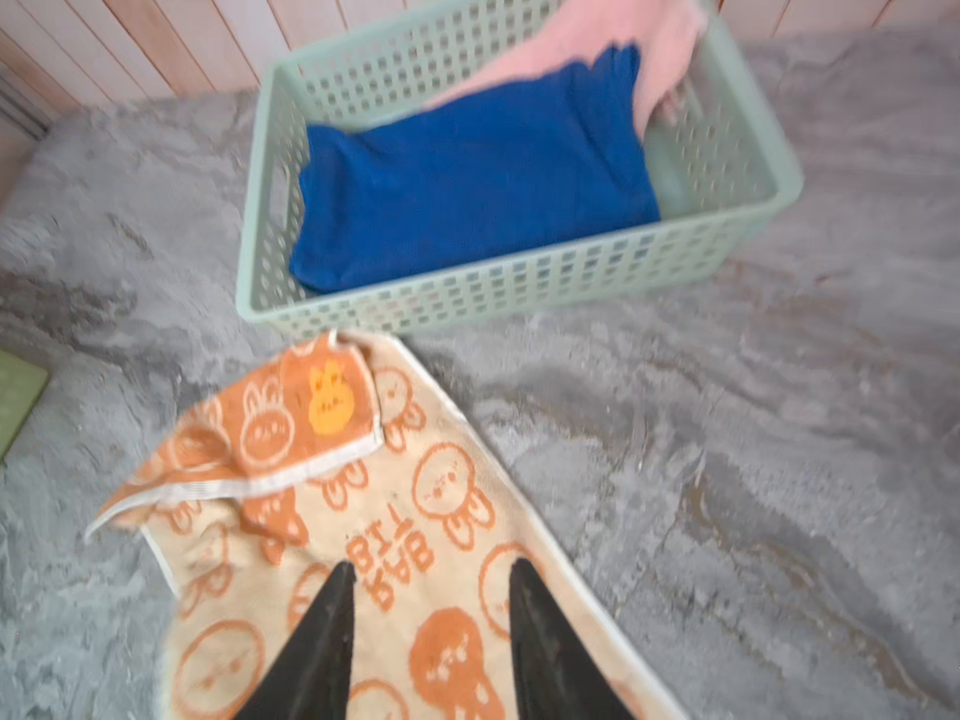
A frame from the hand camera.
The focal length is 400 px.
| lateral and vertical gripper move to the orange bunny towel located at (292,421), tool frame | Left 10.9 cm, down 10.4 cm. |
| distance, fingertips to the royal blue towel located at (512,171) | 29.1 cm. |
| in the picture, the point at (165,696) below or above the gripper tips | Below. |
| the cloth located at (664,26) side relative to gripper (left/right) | Right. |
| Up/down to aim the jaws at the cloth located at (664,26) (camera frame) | Up. |
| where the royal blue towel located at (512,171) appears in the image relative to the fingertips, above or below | Above. |
